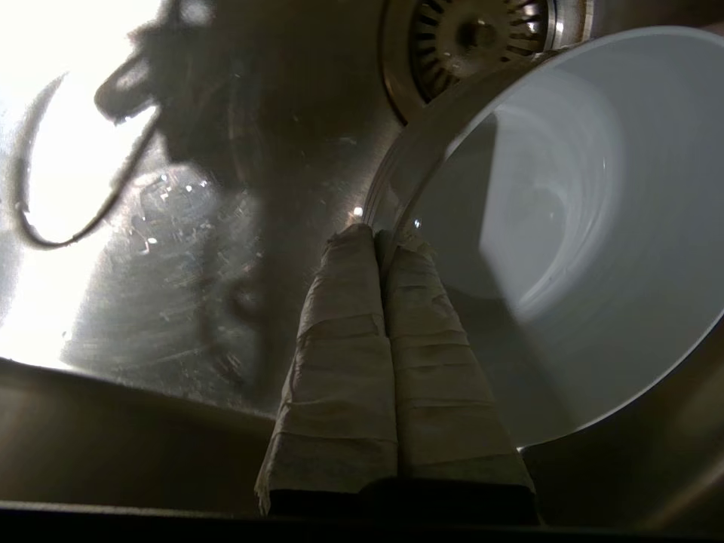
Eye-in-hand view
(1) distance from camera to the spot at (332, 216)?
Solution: 287 mm
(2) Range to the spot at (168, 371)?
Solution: 296 mm
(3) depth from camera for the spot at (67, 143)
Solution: 226 mm
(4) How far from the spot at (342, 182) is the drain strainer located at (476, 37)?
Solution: 107 mm
